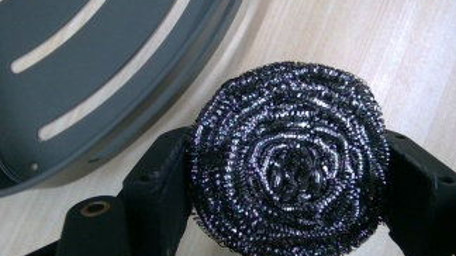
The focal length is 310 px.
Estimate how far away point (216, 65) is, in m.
0.171
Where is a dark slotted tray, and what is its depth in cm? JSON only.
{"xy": [10, 101], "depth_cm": 16.5}
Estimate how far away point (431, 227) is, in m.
0.071
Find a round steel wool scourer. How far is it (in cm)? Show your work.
Location: (287, 145)
Edges: (190, 166), (386, 166)
Size in pixels = 386 - 190 = 196 px
Real size ≈ 5.5 cm
Depth = focal length · real size / size in pixels = 310 · 5.5 / 196 = 8.7 cm
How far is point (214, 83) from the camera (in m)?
0.170
